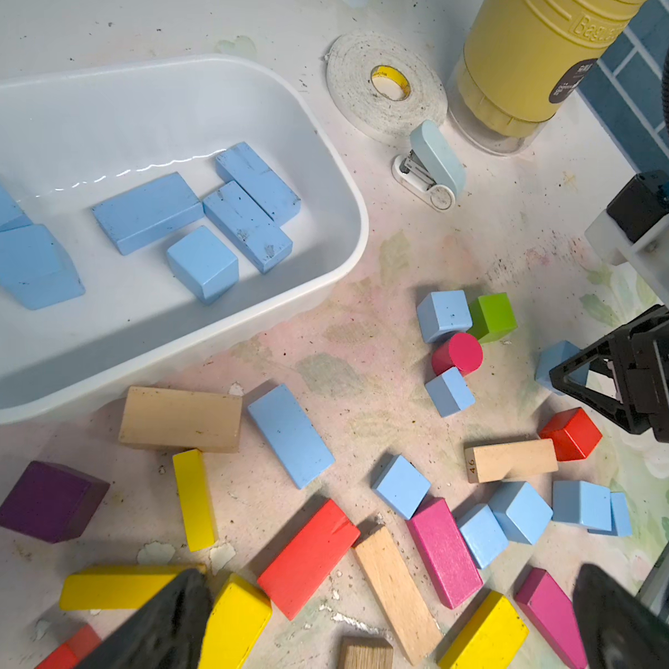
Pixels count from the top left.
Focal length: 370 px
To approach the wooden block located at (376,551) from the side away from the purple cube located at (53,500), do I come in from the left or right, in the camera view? right
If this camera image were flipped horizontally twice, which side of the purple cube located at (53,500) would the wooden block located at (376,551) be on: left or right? right
